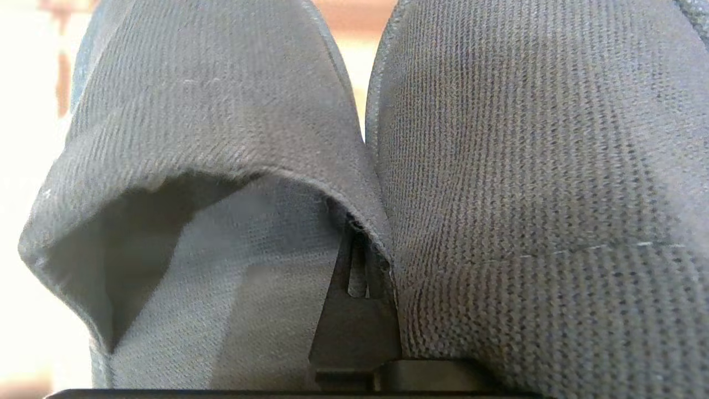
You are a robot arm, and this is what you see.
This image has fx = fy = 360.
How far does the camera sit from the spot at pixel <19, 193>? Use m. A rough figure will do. 0.44 m.
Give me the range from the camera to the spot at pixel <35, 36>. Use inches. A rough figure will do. Roughly 17 in.
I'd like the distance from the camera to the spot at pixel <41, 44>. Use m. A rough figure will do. I'd say 0.44 m.
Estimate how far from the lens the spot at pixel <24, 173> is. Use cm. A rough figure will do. Looks like 44 cm.
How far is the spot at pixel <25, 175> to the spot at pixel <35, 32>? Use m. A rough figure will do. Close to 0.18 m.
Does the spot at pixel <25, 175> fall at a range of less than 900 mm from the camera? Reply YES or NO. YES.
